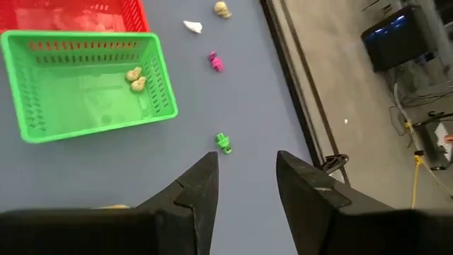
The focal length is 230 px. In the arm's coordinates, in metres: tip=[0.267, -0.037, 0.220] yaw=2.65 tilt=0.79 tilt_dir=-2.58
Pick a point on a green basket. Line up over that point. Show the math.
Green basket: pixel (85, 88)
Going straight down, the gripper lands at: (156, 187)
Offset right in the picture ≈ -0.101 m
Offset up in the picture ≈ 0.119 m
Picture right, in the arm's axes = (cos(yaw), sin(yaw)) = (cos(2.65), sin(2.65)) = (-0.882, 0.472)
Picture up, in the arm's axes = (-sin(yaw), cos(yaw)) = (-0.472, -0.882)
Move = offset right · picture right + offset up · picture up = -0.101 · (-0.882, 0.472) + 0.119 · (-0.472, -0.882) = (0.033, -0.153) m
New position = tip + move = (0.267, -0.037) + (0.033, -0.153) = (0.300, -0.190) m
Distance to move = √(0.033² + (-0.153)²) = 0.157 m
Lined up to begin with (within 0.02 m)? 0.157 ≥ 0.02, so no
